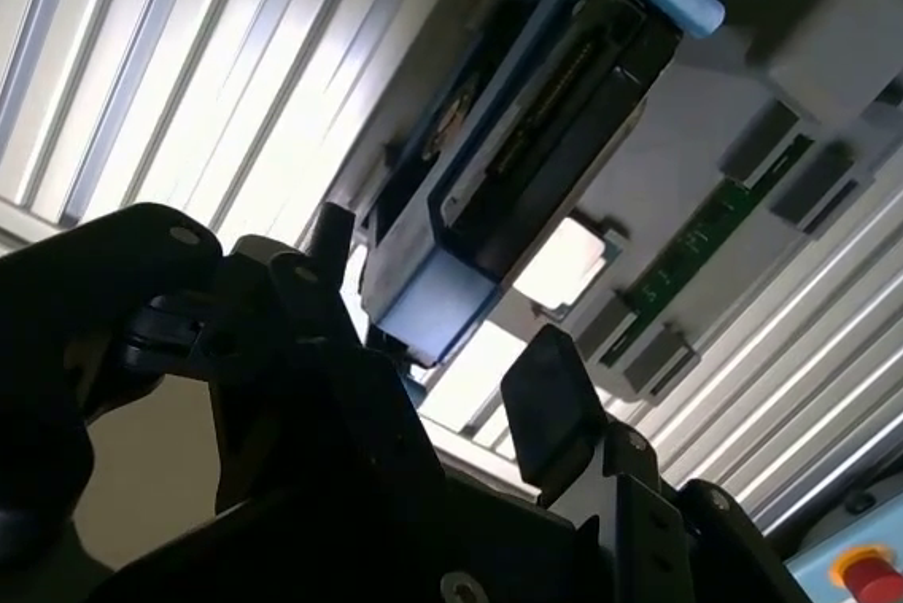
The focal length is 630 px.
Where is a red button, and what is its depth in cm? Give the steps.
Pixel: (873, 581)
Edges: (856, 597), (893, 567)
Span in pixels = sqrt((893 - 856)^2 + (597 - 567)^2) = 48 px
Physical span ≈ 2.8 cm
Distance = focal length * physical span / span in pixels = 630 * 2.8 / 48 = 36.8 cm
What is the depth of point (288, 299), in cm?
10.2
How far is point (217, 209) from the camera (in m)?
0.303
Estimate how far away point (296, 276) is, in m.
0.110
